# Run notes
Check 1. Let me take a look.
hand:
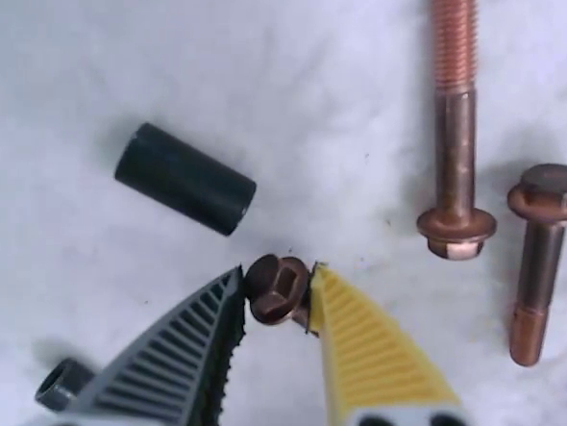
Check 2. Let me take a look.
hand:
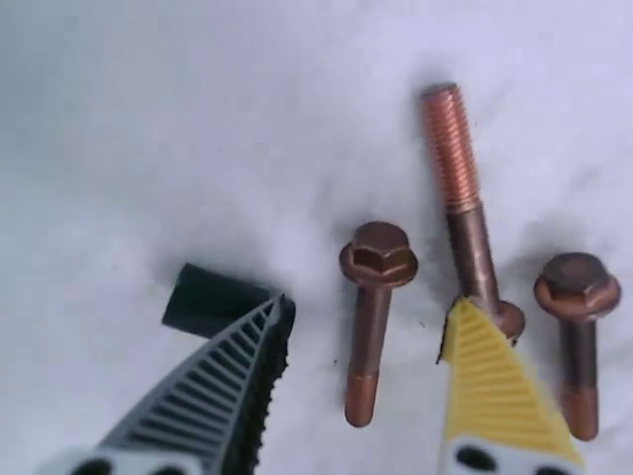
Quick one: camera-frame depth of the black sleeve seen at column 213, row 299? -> 12.3 cm
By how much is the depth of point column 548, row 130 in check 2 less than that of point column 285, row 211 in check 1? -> 2.0 cm
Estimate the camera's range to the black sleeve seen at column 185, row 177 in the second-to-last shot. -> 11.5 cm
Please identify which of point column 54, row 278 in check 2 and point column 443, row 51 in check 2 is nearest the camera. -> point column 443, row 51 in check 2
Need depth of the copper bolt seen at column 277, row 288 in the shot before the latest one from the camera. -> 11.8 cm
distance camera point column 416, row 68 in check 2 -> 11.0 cm
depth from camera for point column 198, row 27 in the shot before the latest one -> 11.3 cm
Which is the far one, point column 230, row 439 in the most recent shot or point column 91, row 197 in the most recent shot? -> point column 91, row 197 in the most recent shot
